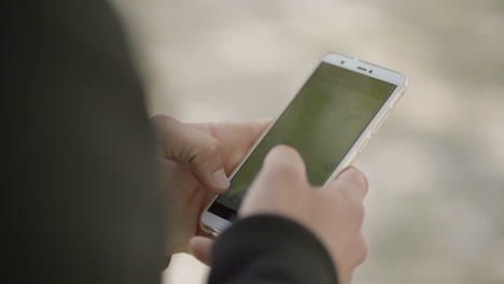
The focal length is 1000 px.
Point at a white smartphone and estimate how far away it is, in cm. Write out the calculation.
Pixel: (319, 127)
Edge pixels: (200, 224), (392, 71)
Size in the image = √((392 − 200)² + (224 − 71)²) = 246 px
True size ≈ 15.6 cm
Distance from the camera = focal length × true size ÷ size in the image = 1000 × 15.6 ÷ 246 = 63.4 cm
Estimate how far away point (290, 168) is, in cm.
47.0
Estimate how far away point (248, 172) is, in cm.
62.3
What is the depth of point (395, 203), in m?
0.803
